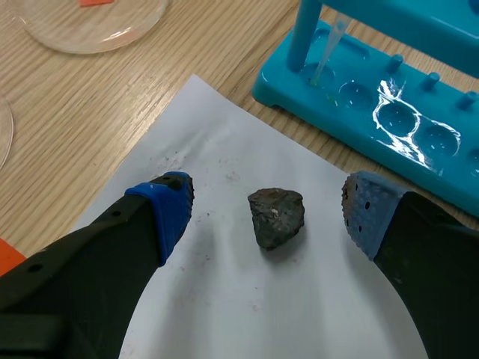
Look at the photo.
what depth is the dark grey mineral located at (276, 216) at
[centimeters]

Roughly 12.4cm from the viewpoint.

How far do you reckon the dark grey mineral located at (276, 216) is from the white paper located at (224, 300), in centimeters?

Best guess: 4.1cm.

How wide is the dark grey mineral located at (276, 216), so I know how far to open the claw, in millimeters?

Something like 23mm.

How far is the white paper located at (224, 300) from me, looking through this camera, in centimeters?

Roughly 12.3cm.

